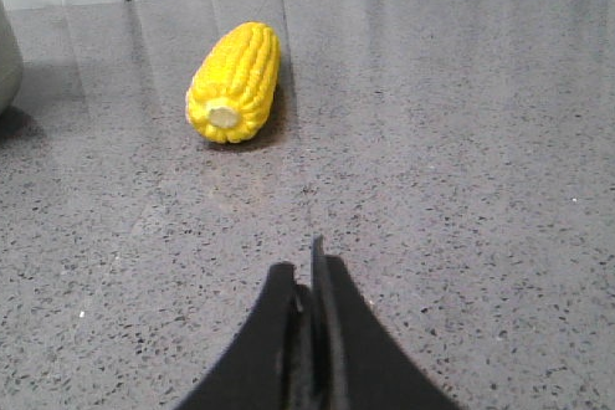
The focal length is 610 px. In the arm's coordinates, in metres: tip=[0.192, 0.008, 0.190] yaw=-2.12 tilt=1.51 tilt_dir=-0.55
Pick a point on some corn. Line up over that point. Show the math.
Corn: pixel (230, 93)
Where the gripper would land: below the picture
Offset right in the picture ≈ -0.046 m
Offset up in the picture ≈ 0.237 m
Picture right, in the arm's axes = (cos(yaw), sin(yaw)) = (cos(-2.12), sin(-2.12)) = (-0.522, -0.853)
Picture up, in the arm's axes = (-sin(yaw), cos(yaw)) = (0.853, -0.522)
Move = offset right × picture right + offset up × picture up = -0.046 × (-0.522, -0.853) + 0.237 × (0.853, -0.522) = (0.226, -0.084) m
New position = tip + move = (0.192, 0.008) + (0.226, -0.084) = (0.418, -0.076) m
Length of the move = √(0.226² + (-0.084)²) = 0.241 m
Lined up before the move (within 0.02 m)? 0.241 ≥ 0.02, so no
